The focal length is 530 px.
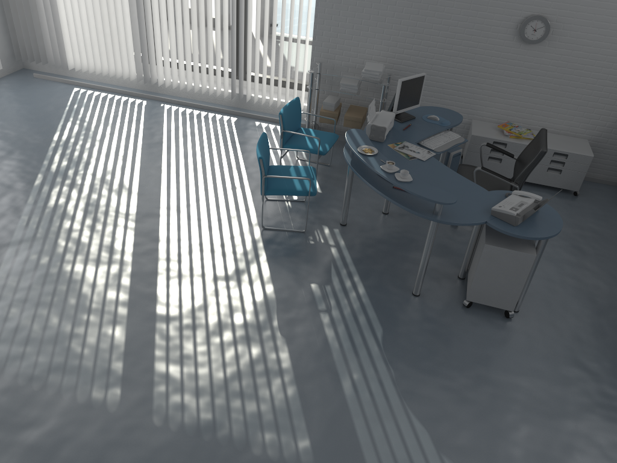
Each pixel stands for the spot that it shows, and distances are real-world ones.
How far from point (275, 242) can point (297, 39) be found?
275cm

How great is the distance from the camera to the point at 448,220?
3.70 metres

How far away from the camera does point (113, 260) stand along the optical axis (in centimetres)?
424

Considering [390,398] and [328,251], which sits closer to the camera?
[390,398]

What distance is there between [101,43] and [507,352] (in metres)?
6.04

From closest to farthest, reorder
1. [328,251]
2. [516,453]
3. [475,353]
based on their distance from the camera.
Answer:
1. [516,453]
2. [475,353]
3. [328,251]

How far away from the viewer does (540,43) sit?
17.8ft

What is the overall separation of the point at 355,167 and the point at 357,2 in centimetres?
242

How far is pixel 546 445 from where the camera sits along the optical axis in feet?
10.4

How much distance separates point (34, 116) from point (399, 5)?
4.33 m

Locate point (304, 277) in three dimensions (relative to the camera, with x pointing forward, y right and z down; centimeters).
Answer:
(425, -3, 37)

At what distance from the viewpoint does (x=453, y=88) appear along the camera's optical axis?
5907 millimetres

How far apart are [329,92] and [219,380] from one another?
398 cm

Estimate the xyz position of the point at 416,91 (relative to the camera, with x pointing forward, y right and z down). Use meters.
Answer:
(5.01, 1.01, -1.31)

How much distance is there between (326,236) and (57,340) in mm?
2289

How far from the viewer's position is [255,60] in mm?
6356

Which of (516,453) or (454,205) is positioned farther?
(454,205)

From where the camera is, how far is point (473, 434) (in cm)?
319

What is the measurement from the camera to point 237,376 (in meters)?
3.40

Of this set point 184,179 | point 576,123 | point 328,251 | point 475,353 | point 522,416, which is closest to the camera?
point 522,416

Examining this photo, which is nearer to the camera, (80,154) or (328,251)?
(328,251)

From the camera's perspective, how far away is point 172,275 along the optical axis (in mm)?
4150

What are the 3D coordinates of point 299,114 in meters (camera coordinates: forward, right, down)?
(5.55, -0.09, -1.22)
